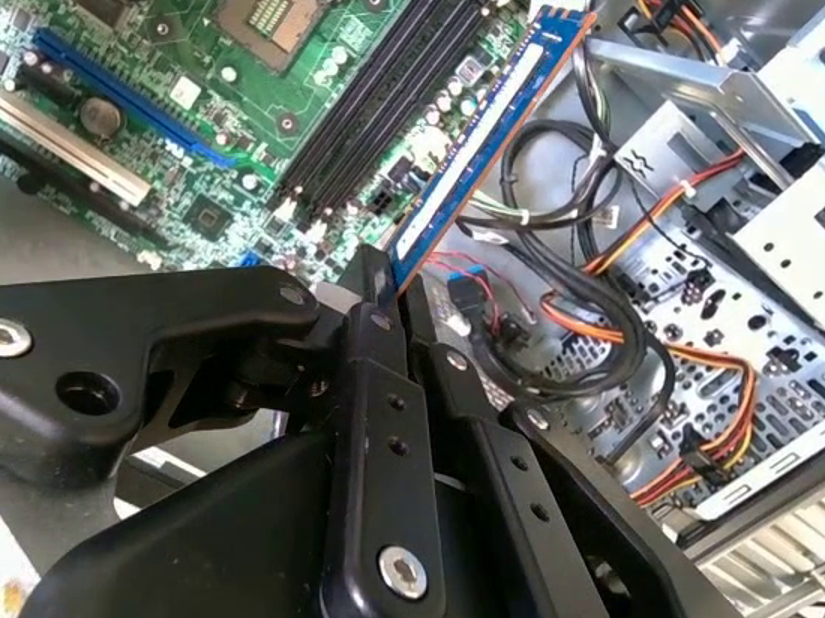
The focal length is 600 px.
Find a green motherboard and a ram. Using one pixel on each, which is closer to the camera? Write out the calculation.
Green motherboard: pixel (134, 42), depth ≈ 29.9 cm
Ram: pixel (497, 132), depth ≈ 13.8 cm
Comparison: 13.8 < 29.9
Closer: ram
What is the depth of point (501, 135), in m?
0.136
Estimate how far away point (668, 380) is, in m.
0.270
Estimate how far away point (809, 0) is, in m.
0.224
